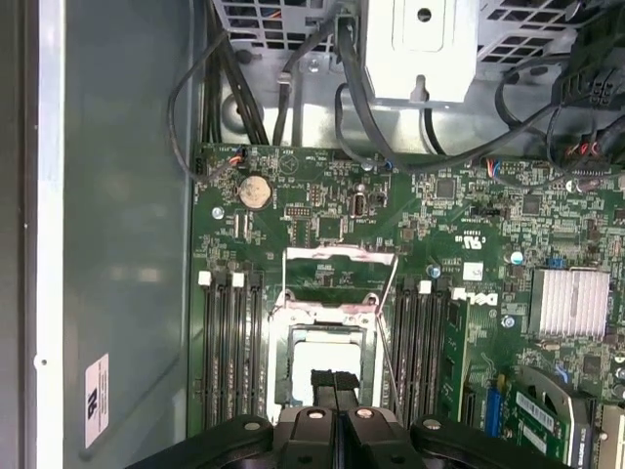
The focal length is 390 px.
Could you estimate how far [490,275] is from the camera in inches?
10.11

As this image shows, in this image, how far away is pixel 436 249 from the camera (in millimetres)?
255

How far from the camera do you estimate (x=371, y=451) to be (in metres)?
0.090

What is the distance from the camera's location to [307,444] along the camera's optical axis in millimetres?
95

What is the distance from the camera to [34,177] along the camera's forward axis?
10.0 cm

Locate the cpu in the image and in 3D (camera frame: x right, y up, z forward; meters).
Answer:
(316, 355), at (0.003, -0.075, 0.249)

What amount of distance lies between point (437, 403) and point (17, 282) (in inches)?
9.67

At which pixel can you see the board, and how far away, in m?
(322, 186), 0.251 m

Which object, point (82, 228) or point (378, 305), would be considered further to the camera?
point (378, 305)

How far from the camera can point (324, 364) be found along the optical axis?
0.247m

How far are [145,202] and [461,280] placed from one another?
0.199 meters

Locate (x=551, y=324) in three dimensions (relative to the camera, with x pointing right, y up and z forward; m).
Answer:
(0.157, -0.056, 0.251)

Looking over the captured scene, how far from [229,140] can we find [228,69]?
0.045m

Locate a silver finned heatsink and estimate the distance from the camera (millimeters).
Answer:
(570, 301), 249 millimeters

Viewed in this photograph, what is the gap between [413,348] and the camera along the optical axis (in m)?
0.257

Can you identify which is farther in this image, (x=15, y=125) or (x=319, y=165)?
(x=319, y=165)

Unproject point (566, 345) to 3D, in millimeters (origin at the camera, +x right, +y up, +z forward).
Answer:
(174, -72, 261)

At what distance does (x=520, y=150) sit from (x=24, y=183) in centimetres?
27.7

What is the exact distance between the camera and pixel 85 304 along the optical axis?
13.2 cm

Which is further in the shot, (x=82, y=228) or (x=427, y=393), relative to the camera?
(x=427, y=393)
